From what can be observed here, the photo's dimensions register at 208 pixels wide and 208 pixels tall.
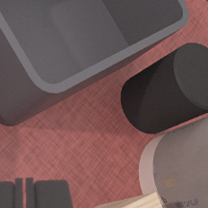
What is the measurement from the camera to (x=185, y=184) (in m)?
0.272

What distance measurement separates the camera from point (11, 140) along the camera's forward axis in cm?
26.2

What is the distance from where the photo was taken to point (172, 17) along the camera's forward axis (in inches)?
11.89

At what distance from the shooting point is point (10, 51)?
0.711 feet

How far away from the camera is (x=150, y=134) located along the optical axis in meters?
0.323

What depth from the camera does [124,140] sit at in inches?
12.21

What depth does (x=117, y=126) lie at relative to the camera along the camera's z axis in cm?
31.1

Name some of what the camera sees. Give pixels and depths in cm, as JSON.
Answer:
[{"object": "bin", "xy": [48, 5], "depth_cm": 30.9}]
